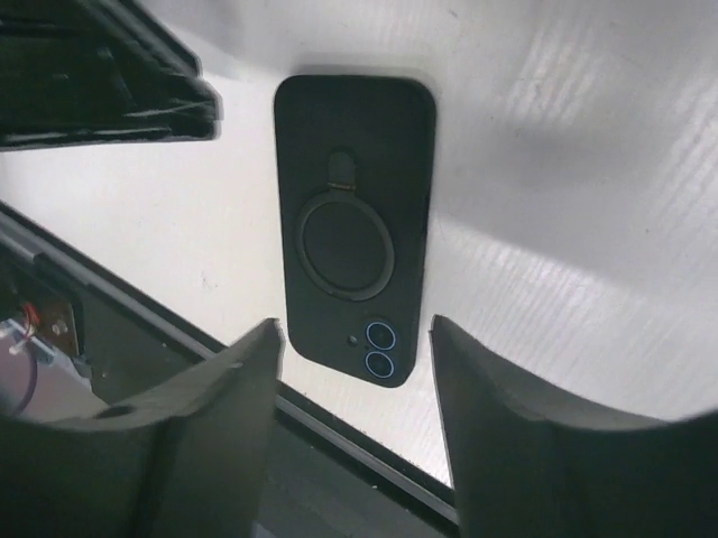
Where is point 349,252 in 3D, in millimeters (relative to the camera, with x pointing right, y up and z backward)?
(-5, 11, -210)

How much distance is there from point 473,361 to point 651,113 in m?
0.110

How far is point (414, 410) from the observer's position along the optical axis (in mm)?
244

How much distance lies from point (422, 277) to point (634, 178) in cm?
9.1

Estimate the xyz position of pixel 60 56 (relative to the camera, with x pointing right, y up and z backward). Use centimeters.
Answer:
(-6.5, 4.8, -9.4)

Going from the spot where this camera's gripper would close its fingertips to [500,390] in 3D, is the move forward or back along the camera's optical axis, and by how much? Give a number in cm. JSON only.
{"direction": "back", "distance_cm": 6.5}

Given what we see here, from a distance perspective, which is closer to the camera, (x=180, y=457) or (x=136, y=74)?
(x=180, y=457)

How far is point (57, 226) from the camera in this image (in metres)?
0.359

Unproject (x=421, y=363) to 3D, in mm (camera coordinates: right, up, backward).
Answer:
(32, -46, -229)

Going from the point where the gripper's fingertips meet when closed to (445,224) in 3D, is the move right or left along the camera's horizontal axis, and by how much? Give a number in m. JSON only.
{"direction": "right", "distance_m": 0.039}

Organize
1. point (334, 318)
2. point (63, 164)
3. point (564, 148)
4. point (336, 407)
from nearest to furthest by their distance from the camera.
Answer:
point (564, 148)
point (334, 318)
point (336, 407)
point (63, 164)

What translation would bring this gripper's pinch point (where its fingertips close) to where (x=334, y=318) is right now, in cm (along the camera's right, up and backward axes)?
(-1.2, -0.6, -8.1)

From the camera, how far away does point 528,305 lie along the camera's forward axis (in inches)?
7.42

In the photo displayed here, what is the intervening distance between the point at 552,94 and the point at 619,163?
0.034 m

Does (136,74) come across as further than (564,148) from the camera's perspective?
No

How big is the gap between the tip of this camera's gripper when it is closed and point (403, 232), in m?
0.060

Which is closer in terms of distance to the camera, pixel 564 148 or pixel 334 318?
pixel 564 148

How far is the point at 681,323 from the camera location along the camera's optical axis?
6.40 inches

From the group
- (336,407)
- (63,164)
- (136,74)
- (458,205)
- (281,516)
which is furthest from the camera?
(281,516)

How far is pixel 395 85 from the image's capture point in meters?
0.172

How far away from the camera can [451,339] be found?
0.119m

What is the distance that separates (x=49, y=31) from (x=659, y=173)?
0.178 m

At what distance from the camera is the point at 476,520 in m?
0.094

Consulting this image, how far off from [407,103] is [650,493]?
0.516 feet

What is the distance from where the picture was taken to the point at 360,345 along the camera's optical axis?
22.9 cm

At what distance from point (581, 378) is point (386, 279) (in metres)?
0.096

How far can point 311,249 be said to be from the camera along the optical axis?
22.1 centimetres
